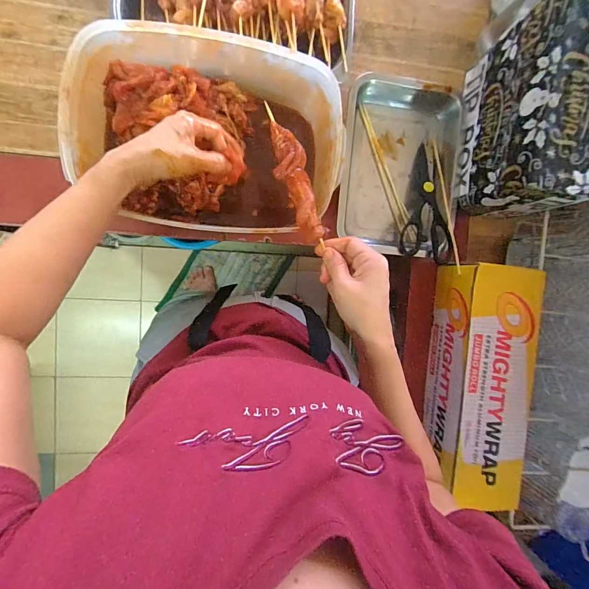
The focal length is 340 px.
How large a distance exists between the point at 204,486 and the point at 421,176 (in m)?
0.524

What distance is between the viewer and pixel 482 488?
487mm

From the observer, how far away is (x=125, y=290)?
1273 mm

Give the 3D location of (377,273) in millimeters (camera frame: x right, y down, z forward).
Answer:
(88, -22, 358)

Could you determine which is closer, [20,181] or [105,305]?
[20,181]

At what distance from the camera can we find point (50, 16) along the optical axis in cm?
46.3

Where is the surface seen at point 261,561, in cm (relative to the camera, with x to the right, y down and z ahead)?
(-1.7, 13.6, 17.2)

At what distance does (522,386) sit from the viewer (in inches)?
19.68

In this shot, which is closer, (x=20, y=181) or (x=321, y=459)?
(x=321, y=459)

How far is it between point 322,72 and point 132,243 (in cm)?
88.7

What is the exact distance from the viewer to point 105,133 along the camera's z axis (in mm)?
439

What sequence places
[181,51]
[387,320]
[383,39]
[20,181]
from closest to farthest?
[387,320], [181,51], [20,181], [383,39]

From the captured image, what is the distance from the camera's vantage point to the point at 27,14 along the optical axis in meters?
0.458

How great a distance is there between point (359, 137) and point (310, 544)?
0.529 metres

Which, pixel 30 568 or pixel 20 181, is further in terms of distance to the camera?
pixel 20 181

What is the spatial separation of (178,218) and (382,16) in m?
0.446

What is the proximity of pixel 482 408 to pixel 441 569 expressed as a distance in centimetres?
33.9

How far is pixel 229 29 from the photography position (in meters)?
0.443

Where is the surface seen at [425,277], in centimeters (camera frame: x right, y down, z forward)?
(23.1, -3.1, 59.4)

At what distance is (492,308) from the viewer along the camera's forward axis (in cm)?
48.1

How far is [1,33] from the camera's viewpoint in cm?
45.4

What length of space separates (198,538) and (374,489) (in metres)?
0.125

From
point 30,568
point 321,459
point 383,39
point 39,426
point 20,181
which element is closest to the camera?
point 30,568
